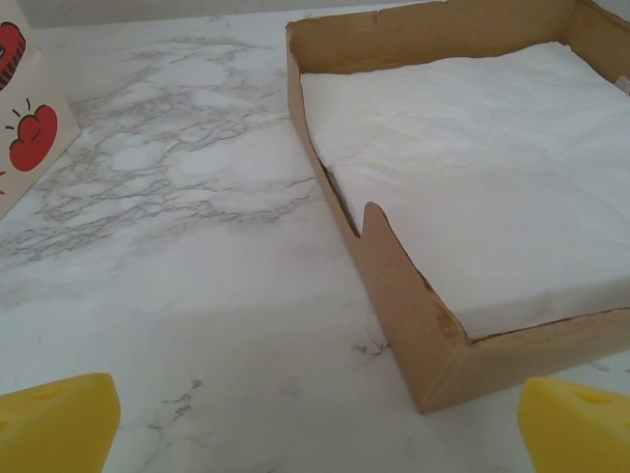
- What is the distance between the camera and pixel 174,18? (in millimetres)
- Looks like 387 mm.
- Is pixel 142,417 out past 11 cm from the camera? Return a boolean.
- true
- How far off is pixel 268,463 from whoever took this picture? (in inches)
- About 5.5 in.
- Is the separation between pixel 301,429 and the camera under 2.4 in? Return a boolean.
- false
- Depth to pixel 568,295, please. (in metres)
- Depth: 0.154 m.
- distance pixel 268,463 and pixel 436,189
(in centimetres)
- Approximately 13.5 cm.
